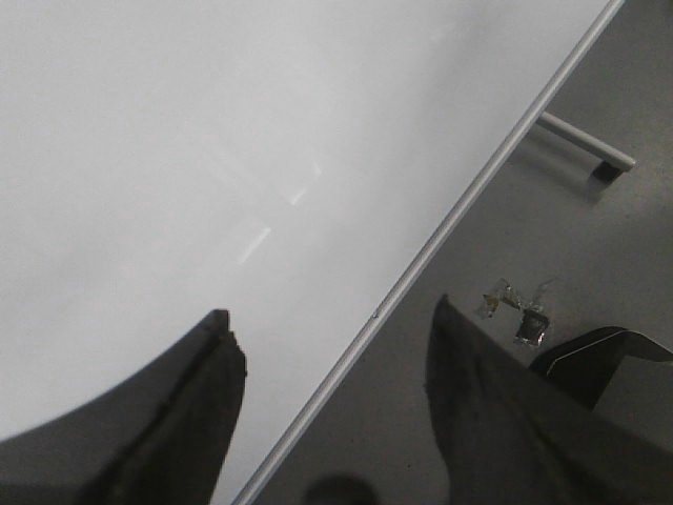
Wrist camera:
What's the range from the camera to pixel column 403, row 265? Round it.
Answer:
around 44 cm
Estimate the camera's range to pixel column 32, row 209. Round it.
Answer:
around 25 cm
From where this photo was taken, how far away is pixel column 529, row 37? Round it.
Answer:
around 45 cm
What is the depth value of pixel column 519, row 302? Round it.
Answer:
around 110 cm
